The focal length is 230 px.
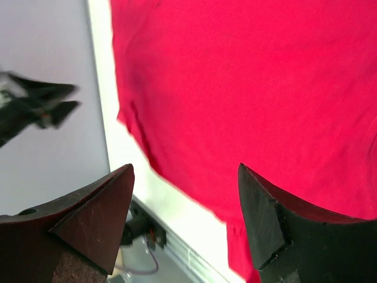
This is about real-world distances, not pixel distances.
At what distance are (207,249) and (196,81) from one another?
1.161 ft

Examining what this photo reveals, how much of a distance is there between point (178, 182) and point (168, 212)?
0.412 feet

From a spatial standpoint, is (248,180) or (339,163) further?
(339,163)

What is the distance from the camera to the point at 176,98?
1.504 ft

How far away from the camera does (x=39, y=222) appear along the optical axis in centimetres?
6.0

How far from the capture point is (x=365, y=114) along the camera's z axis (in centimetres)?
22.6

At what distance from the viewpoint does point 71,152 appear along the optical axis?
31.89 inches

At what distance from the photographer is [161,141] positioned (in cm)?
54.2

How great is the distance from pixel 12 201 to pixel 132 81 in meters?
0.558

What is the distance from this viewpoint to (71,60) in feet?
2.423

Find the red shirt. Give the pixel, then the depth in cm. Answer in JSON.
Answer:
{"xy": [247, 77], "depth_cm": 32.1}

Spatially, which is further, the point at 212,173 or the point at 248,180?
the point at 212,173

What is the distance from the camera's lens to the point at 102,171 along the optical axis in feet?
2.981

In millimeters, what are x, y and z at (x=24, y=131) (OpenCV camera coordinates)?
(-515, -28, 700)

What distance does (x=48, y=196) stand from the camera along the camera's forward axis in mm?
795

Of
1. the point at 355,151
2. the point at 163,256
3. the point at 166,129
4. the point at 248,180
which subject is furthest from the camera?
the point at 163,256

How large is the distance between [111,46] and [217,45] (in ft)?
1.335

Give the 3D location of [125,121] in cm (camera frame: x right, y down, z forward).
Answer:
(-19.3, -5.3, 66.1)
